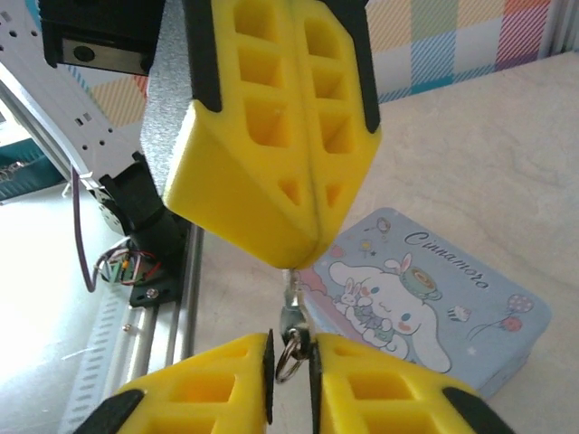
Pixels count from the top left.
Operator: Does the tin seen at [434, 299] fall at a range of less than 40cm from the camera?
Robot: yes
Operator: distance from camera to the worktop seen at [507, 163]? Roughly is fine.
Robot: 48cm
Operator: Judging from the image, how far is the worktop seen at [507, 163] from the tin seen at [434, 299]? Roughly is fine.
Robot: 30cm
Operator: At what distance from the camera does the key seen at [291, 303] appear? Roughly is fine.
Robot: 9cm
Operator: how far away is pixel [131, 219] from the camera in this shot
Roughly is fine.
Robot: 43cm
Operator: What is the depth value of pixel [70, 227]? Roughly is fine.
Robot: 64cm
